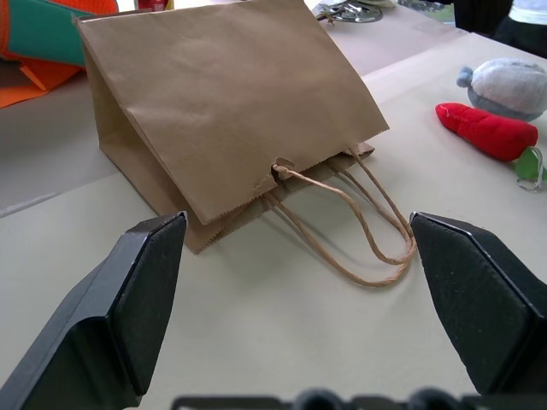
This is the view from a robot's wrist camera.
Operator: How much farther from the camera is the grey-white fuzzy ball seen at (510,85) than the point at (163,106)?
Robot: 14.9 cm.
Operator: Report the depth value at the point at (155,26).
Robot: 22.7 cm.
Operator: If I'm looking through this camera, how far away is the point at (489,192)?
Robot: 29.0 cm.
Operator: Is it more than 9.5 cm from the camera to the point at (131,336)?
Robot: No.
Operator: Is the point at (342,363) further back in the scene than the point at (84,33)?
Robot: No.
Operator: How far away from the viewer does the point at (329,66) sit?
Robot: 27.0 cm.
Operator: Distance, the point at (131,336) to the grey-white fuzzy ball seen at (510,85)?
Robot: 44.1 cm.
